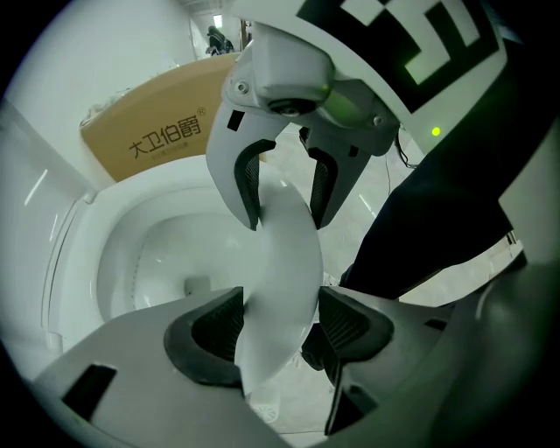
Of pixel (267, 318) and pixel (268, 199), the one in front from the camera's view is pixel (267, 318).
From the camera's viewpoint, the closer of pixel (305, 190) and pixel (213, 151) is pixel (213, 151).
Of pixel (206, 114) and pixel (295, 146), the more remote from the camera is pixel (295, 146).
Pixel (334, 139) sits 2.5 inches from the camera.
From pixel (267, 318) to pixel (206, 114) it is 24.1 inches.
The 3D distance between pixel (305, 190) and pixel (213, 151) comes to 28.0 inches.
